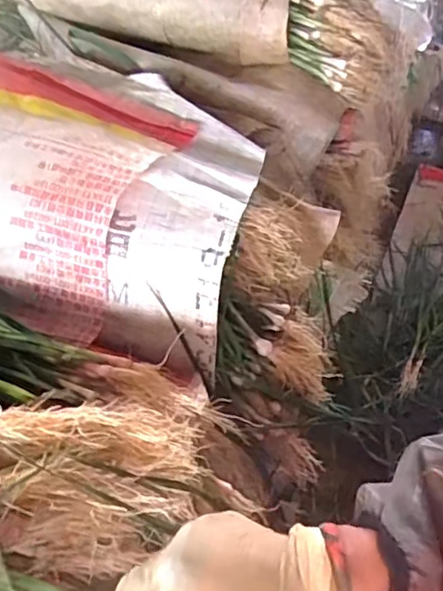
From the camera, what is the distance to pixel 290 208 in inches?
29.19

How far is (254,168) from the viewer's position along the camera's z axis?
702 mm

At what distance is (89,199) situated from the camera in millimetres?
576

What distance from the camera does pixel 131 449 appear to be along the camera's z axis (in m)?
0.483

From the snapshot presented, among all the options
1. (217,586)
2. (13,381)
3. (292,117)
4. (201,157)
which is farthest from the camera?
(292,117)

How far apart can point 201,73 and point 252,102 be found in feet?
0.266

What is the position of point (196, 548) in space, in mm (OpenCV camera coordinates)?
(-13, 136, 310)

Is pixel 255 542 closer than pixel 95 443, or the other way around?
pixel 255 542

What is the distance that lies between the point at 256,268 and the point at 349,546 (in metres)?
0.403

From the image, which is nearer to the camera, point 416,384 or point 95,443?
point 95,443

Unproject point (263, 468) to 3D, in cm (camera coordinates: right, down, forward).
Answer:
(5.0, 20.4, 67.7)

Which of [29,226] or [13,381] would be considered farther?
[29,226]

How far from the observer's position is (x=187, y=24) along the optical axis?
34.73 inches

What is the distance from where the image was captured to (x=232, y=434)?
2.019 ft

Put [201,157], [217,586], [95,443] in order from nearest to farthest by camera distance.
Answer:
[217,586] < [95,443] < [201,157]

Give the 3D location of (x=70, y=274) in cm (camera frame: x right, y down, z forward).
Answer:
(-15.0, -2.0, 60.1)

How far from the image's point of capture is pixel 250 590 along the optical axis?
11.52 inches

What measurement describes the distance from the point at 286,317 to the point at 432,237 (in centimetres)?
67.7

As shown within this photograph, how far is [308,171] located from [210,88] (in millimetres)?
180

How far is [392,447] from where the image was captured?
0.792m

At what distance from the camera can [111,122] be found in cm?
69.6

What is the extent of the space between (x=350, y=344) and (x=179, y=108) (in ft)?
1.499

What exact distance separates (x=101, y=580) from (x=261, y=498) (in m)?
0.253
